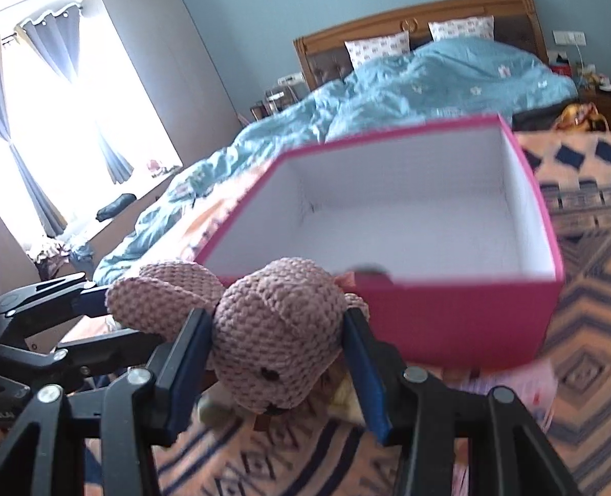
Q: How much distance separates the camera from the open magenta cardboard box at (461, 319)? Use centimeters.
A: ~17.5 cm
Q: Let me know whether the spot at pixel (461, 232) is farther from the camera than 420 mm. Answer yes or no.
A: no
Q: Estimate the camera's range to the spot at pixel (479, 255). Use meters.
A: ~0.289 m
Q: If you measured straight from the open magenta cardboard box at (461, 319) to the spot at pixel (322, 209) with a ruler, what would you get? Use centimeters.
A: ~31.7 cm
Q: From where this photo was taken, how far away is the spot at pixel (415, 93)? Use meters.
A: ~1.116 m
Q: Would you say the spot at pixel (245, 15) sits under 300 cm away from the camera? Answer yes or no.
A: yes
